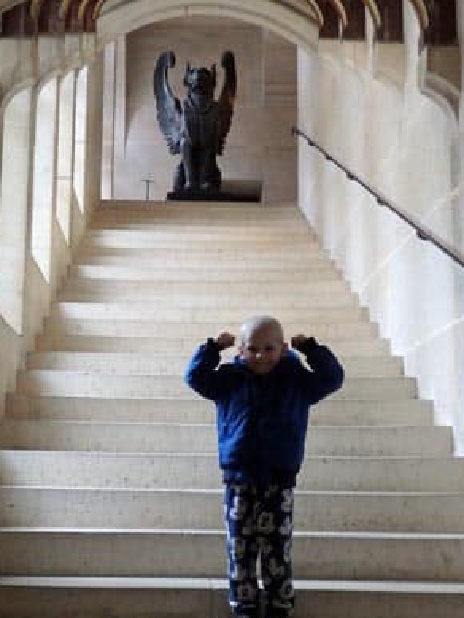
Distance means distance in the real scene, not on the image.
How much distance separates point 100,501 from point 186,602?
0.69 metres

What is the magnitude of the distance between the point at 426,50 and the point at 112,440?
192cm

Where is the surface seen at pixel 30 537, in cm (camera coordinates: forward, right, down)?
(328, -62, 71)

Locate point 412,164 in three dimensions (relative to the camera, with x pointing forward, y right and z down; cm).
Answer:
(489, 82, -66)

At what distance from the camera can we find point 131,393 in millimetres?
4563

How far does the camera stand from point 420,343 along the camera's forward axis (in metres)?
4.68

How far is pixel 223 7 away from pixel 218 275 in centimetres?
185

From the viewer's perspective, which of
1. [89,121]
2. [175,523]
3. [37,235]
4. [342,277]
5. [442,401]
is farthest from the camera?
[89,121]

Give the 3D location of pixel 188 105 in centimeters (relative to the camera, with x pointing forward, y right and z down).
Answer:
(950, -39, -180)

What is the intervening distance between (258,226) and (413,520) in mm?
4413

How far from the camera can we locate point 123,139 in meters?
13.6

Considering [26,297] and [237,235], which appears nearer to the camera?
[26,297]

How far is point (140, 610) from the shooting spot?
298 cm

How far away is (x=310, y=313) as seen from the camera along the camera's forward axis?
5.82m

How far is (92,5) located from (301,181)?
4.38 m

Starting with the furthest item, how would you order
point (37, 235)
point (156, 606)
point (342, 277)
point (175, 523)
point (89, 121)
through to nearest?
point (89, 121) → point (342, 277) → point (37, 235) → point (175, 523) → point (156, 606)

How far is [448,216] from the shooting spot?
168 inches

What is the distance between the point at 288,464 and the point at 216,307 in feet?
8.98

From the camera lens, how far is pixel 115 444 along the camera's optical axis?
4095 mm

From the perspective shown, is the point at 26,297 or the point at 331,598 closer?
the point at 331,598

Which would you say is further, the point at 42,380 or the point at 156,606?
the point at 42,380

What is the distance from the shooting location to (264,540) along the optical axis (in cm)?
289

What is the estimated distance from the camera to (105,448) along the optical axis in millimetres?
4094
